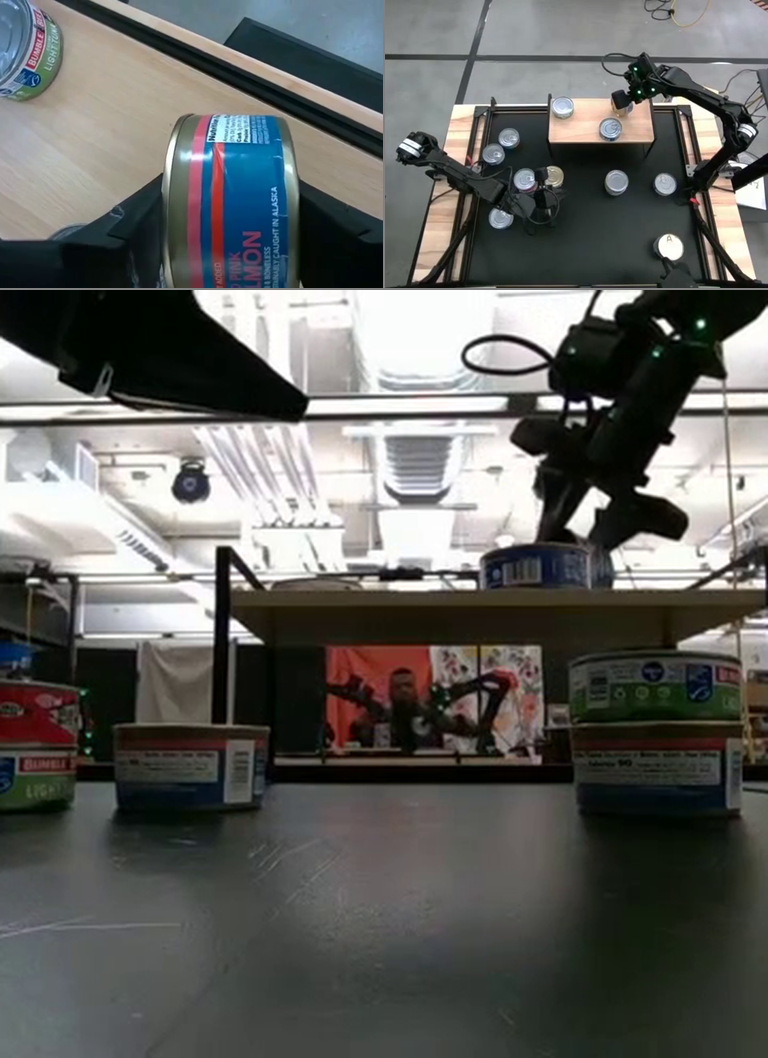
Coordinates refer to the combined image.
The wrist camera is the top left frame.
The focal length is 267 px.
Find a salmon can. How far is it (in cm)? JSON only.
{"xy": [229, 200], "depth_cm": 8.4}
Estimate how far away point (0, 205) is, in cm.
22.0
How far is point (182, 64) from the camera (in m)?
0.196
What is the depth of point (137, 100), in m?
0.201
